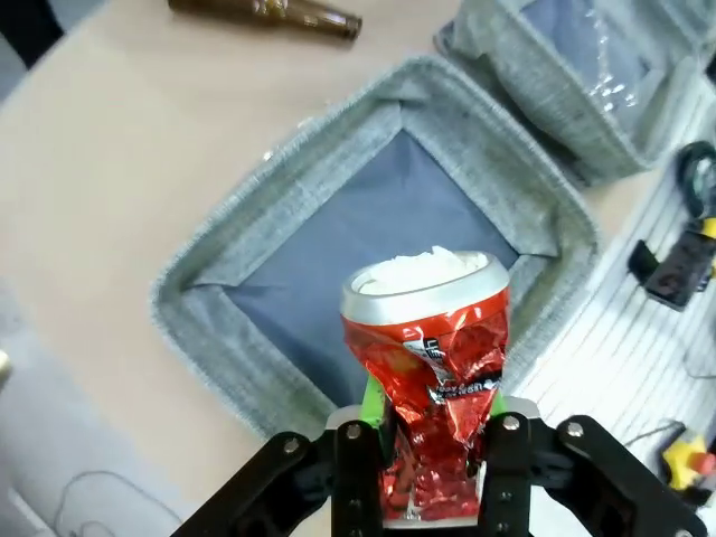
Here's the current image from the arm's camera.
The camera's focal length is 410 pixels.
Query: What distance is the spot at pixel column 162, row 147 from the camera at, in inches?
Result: 12.8 inches
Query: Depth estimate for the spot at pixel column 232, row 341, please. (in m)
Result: 0.297 metres
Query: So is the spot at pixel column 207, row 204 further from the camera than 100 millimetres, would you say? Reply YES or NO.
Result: YES
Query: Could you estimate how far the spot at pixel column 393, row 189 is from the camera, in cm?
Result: 33.8 centimetres
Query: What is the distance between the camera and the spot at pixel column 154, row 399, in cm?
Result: 31.1 centimetres
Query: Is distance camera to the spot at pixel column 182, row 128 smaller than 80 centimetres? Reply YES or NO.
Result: YES
